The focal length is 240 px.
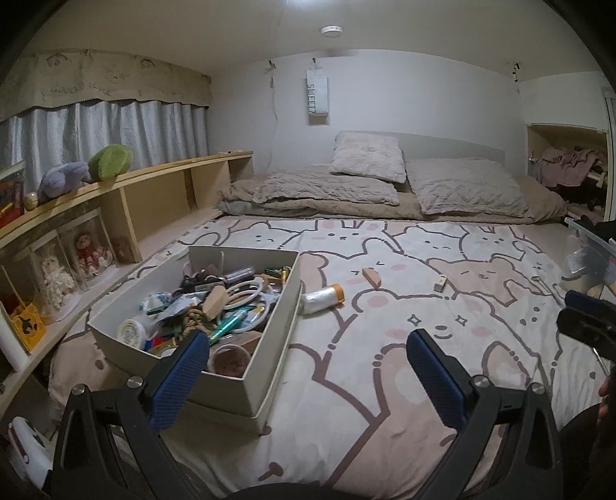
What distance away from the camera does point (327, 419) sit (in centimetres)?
24.6

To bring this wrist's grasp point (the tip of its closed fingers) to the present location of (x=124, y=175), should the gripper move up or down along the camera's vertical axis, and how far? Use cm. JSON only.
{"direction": "up", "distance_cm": 29.5}

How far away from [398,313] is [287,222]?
63.5 cm

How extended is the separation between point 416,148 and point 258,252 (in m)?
1.25

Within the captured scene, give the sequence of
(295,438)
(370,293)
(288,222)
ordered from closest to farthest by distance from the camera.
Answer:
1. (295,438)
2. (370,293)
3. (288,222)

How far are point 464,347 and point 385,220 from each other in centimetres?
72.9

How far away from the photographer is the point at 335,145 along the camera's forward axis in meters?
1.20

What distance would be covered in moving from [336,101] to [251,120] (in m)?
0.55

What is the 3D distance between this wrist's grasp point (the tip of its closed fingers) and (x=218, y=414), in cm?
19.1

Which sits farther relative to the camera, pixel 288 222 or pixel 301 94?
pixel 301 94

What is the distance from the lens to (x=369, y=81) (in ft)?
3.44

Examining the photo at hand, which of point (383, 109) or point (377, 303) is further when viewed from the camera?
point (383, 109)

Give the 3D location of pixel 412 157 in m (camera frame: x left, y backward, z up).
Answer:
(-0.648, -1.221, 0.644)

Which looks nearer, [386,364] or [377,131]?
[386,364]

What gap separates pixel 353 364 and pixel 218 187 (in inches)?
45.32

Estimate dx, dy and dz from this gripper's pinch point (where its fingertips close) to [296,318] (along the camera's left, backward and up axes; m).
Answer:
(0.016, -0.282, -0.062)

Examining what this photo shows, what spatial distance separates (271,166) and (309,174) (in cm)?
45.2

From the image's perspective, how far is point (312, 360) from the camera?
34.3 centimetres

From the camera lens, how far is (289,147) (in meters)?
1.34

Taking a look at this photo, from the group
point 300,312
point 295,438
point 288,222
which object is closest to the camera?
point 295,438

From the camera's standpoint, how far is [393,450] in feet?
0.64

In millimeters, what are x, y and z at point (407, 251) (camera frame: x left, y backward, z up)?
(-311, -672, 38)

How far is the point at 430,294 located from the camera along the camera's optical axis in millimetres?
471

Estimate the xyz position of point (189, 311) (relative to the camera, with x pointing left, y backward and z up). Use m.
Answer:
(0.165, -0.304, -0.068)

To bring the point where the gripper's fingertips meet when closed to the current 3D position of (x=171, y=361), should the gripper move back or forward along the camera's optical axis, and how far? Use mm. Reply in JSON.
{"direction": "back", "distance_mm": 53}

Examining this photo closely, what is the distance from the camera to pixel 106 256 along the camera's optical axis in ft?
1.79

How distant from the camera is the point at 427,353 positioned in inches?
3.32
